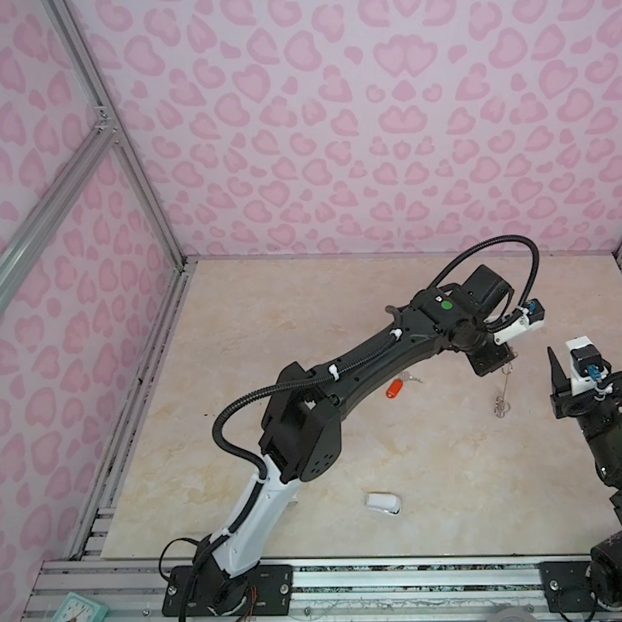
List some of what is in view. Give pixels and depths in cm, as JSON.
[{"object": "diagonal aluminium frame bar", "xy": [87, 156], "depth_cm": 85.5}]
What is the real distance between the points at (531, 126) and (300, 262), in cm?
64.3
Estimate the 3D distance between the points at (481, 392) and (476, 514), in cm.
24.3
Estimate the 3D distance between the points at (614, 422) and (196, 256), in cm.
107.5
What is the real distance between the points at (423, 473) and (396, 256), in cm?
55.9
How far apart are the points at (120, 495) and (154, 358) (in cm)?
31.3
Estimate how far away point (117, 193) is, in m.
0.999
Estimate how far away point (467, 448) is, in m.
0.905
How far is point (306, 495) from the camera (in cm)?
84.8
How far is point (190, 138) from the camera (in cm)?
99.6
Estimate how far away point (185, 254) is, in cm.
125.8
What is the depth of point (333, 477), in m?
0.872
